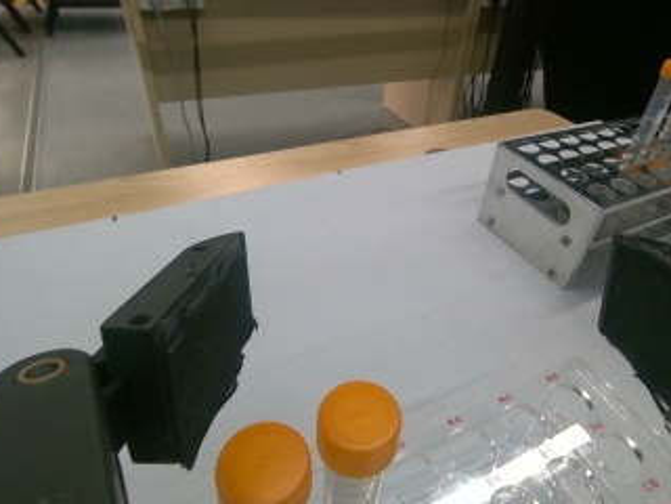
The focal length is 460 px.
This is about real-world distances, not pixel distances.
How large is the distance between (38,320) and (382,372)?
0.21 m

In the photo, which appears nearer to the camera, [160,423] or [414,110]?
[160,423]

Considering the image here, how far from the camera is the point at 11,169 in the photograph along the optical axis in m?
1.78

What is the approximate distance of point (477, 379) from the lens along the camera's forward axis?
0.860 feet

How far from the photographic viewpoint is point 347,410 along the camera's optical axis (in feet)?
0.36

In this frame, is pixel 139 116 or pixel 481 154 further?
pixel 139 116

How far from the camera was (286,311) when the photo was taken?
0.30m

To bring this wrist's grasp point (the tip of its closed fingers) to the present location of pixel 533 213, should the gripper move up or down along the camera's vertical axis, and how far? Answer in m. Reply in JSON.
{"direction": "up", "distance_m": 0.031}

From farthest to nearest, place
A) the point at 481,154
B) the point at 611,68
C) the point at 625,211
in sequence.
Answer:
the point at 611,68 > the point at 481,154 > the point at 625,211

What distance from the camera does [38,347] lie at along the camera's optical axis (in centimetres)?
27.7

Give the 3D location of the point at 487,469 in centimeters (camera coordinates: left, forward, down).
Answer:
(-5.2, 15.1, 7.5)

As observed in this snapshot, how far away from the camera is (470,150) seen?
0.50m

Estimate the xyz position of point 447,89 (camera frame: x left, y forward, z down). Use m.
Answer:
(-0.465, 1.841, -0.671)

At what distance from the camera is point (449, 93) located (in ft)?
6.08

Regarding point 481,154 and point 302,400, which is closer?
point 302,400

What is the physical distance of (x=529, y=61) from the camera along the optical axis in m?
1.44

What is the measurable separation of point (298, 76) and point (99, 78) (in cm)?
158.3

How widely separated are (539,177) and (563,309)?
9.6 cm

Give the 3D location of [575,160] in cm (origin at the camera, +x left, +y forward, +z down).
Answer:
(-18.1, 32.7, -6.9)

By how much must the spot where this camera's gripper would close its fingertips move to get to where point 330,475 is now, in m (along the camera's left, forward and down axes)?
(0.022, 0.006, 0.055)

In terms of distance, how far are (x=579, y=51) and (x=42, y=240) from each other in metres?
1.46

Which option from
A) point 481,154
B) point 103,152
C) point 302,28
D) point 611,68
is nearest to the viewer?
point 481,154

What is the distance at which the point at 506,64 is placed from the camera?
4.702ft

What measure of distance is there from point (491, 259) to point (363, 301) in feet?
0.38

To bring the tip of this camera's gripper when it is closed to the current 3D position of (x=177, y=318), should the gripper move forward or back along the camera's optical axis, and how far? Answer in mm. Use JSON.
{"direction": "back", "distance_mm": 36}

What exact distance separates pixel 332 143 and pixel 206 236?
0.768 feet

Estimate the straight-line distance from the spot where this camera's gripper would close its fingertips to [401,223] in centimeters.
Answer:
27.9
